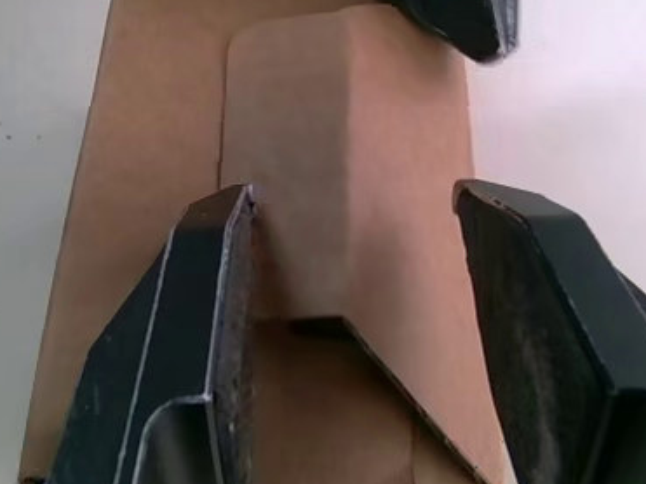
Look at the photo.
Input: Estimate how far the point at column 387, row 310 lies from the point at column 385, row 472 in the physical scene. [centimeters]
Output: 2.2 cm
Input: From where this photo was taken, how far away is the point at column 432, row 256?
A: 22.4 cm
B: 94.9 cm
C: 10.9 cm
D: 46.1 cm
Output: C
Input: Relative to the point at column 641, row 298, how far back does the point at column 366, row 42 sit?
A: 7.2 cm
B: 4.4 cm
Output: B
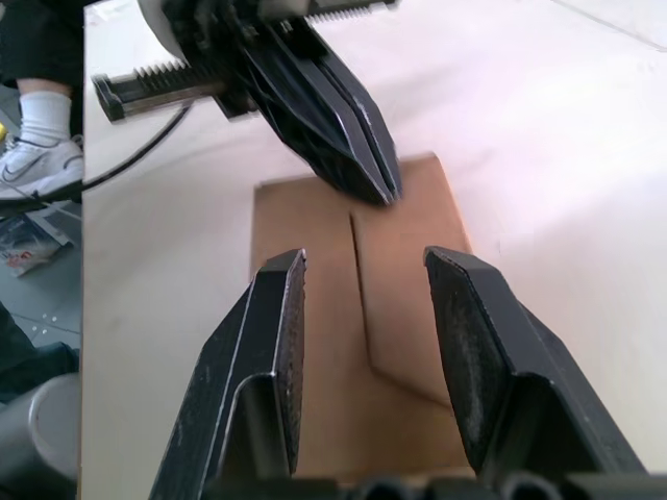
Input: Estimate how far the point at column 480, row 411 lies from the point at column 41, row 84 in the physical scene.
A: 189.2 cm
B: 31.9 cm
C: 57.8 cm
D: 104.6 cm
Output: D
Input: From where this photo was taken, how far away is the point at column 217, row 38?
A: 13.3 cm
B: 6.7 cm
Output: A
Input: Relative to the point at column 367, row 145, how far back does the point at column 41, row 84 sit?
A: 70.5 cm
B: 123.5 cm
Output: A
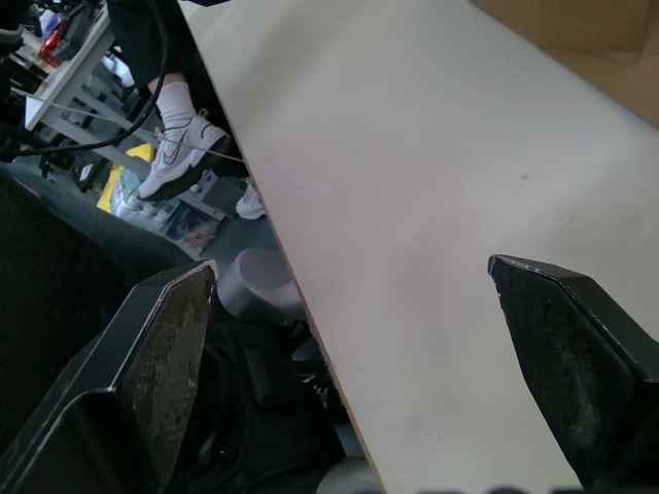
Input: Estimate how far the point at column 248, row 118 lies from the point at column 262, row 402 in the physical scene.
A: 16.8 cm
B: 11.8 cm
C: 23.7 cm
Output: C
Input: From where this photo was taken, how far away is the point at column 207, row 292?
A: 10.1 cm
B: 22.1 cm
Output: A
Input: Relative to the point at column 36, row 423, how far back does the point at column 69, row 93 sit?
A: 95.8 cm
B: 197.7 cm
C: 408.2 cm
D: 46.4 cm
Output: A
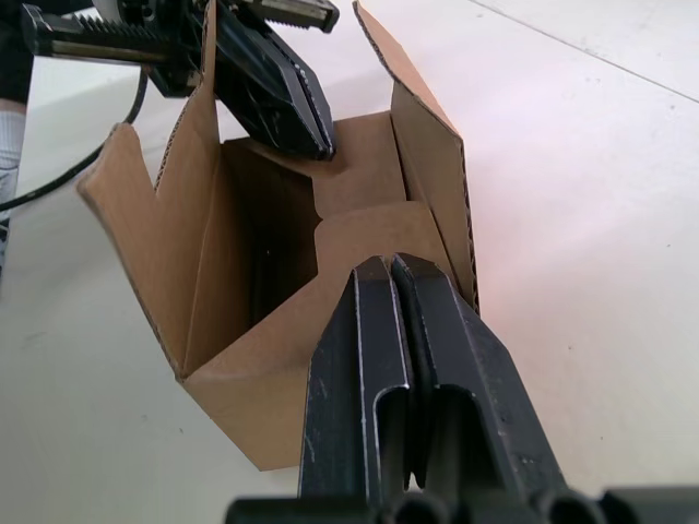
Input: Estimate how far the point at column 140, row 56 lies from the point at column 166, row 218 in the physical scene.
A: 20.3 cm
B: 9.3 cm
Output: B
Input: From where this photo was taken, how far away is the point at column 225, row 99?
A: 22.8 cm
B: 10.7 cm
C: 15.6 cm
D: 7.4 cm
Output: C
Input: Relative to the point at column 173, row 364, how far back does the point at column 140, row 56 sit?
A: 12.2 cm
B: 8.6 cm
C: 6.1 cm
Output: C
